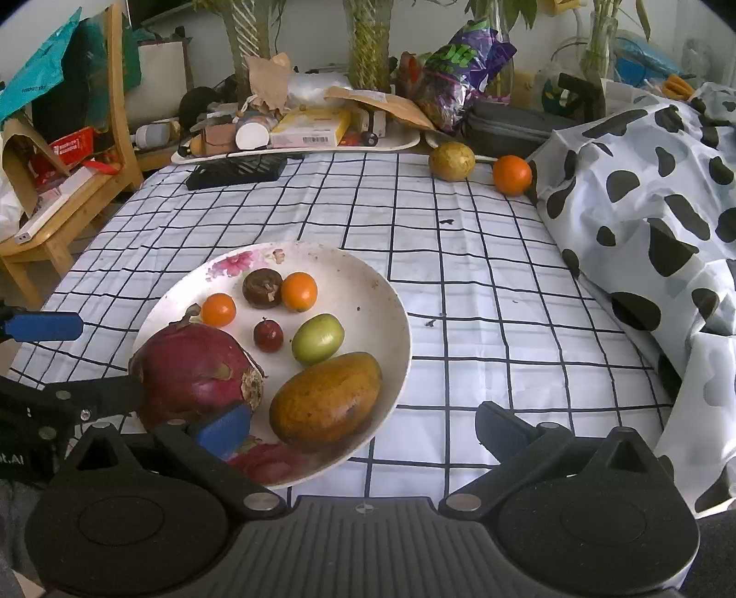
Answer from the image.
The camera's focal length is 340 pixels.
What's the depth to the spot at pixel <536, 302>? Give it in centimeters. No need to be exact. Its depth is about 27 cm.
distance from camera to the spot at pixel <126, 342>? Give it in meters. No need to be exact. 0.26 m from the camera.
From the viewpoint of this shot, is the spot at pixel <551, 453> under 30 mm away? No
